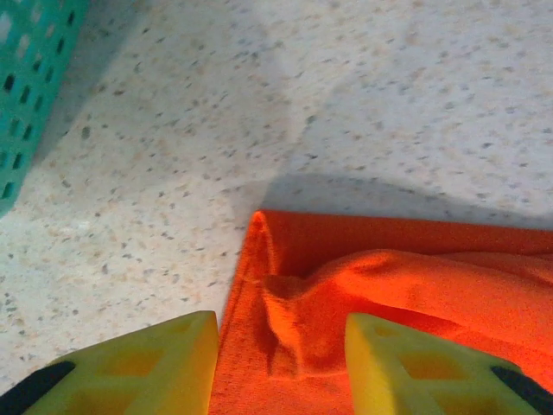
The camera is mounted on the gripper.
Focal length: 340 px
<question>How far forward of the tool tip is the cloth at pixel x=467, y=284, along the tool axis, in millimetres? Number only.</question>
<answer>41</answer>
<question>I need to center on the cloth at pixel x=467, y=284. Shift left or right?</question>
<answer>right</answer>
